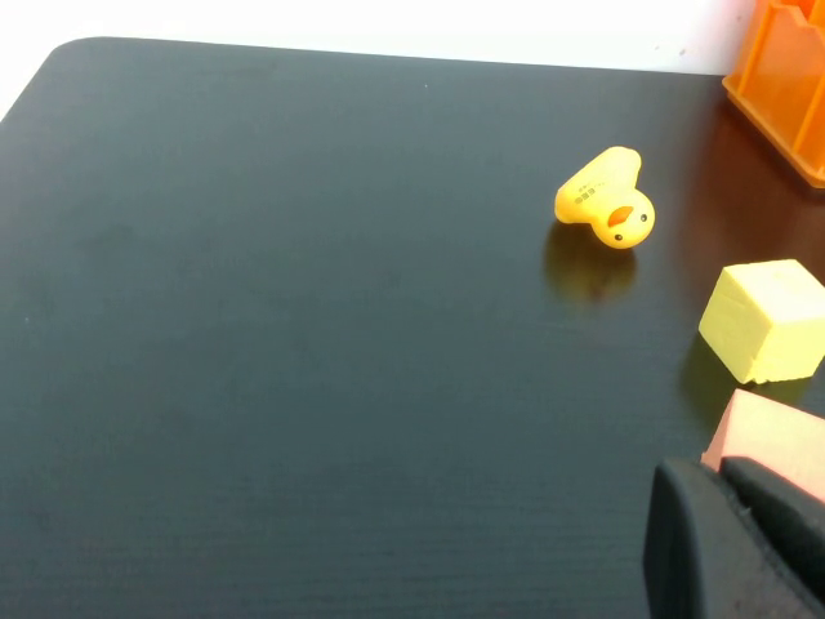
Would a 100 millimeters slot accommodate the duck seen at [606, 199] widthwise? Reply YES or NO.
YES.

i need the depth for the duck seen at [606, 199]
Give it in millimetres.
378 millimeters.

